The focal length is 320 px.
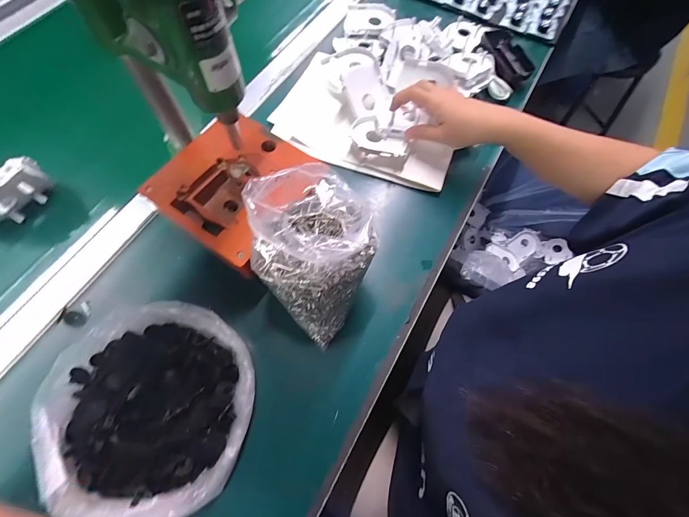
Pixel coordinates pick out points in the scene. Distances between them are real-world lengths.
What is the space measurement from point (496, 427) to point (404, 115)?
40.9 centimetres

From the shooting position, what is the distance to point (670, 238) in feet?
0.708

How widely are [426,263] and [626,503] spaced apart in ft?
0.937

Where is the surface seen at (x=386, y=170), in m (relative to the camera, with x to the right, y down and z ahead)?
(0.058, -0.120, 0.441)

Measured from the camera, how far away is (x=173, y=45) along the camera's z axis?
0.710ft

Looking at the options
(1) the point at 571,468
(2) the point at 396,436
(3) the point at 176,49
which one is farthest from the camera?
(2) the point at 396,436

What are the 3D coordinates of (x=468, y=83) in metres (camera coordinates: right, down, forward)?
(0.180, -0.253, 0.467)

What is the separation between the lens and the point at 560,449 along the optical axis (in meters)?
0.168

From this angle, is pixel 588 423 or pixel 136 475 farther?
pixel 136 475

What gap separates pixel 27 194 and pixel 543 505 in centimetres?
55.2

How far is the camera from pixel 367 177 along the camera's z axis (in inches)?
17.78

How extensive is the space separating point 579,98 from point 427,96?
936mm

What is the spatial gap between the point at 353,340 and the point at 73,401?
0.281m

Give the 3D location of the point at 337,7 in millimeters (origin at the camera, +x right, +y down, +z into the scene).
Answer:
(-17, -637, 820)

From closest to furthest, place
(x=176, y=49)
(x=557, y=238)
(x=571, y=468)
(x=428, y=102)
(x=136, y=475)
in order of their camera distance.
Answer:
(x=571, y=468) < (x=176, y=49) < (x=136, y=475) < (x=428, y=102) < (x=557, y=238)

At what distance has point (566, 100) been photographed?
3.267 feet

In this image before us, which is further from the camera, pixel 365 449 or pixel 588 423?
pixel 365 449

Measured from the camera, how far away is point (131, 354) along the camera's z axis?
31.3 centimetres

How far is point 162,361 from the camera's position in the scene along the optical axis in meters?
0.317

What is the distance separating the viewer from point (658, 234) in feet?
0.740

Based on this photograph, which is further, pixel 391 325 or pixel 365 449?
pixel 365 449

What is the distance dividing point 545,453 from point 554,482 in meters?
0.018

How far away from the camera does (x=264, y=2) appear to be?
2.952ft
